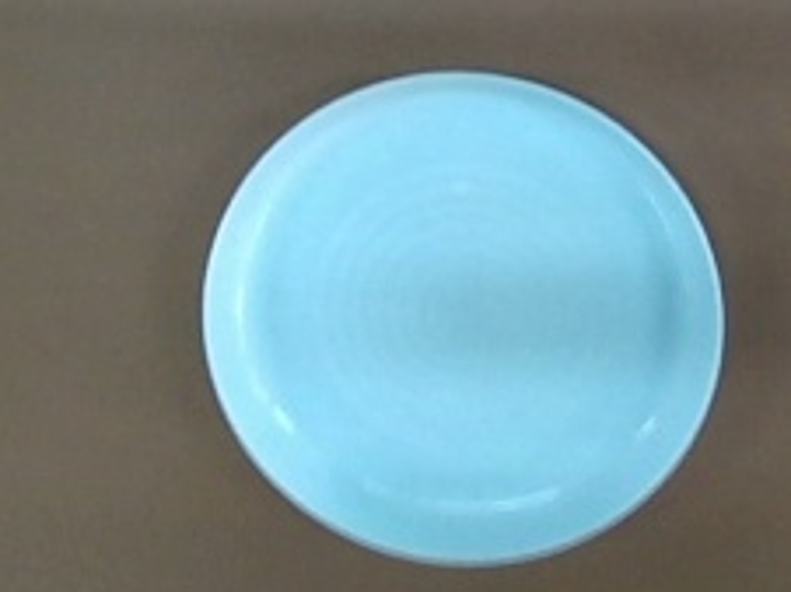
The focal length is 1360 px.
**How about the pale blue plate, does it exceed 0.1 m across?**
yep

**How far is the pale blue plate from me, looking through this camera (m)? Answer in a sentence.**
The depth is 0.494 m.

